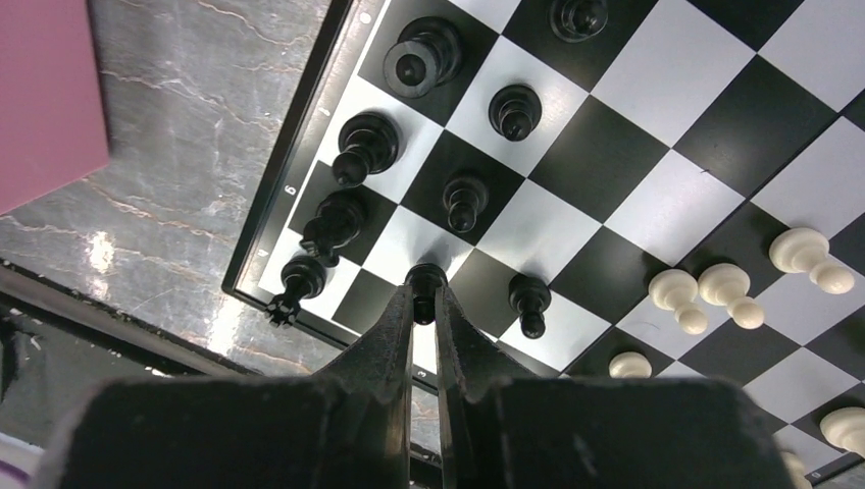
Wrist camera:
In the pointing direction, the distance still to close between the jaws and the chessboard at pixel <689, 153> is 2.6 cm.
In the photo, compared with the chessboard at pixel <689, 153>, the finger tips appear lower.
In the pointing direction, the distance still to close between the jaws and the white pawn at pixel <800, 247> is 0.6 cm.
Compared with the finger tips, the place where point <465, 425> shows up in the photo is lower.
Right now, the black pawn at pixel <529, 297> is 3.9 cm from the gripper tips.
